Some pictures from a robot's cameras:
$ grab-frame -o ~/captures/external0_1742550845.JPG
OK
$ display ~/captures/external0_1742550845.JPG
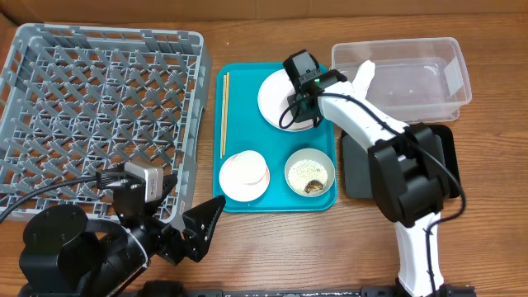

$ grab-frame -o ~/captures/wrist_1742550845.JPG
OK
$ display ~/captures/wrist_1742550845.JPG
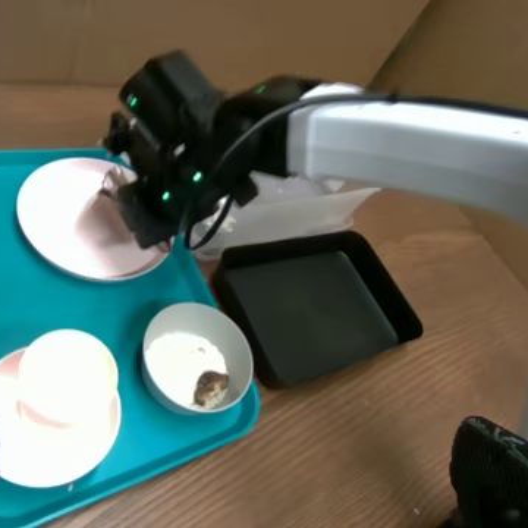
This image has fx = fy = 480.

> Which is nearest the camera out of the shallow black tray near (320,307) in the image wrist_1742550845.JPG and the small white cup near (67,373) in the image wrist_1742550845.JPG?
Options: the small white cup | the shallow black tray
the small white cup
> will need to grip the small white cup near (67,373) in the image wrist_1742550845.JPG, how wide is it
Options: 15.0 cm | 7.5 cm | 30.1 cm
7.5 cm
